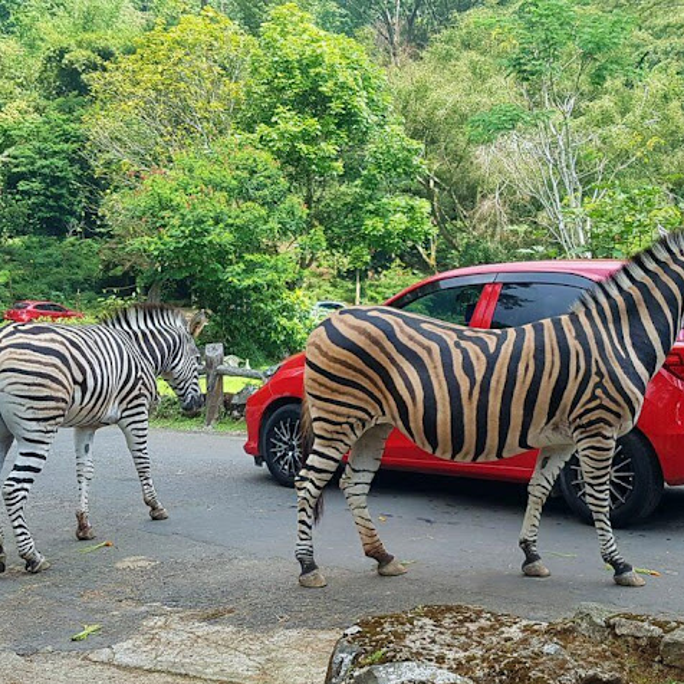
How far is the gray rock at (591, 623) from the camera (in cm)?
393.9
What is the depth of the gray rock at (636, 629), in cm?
380.8
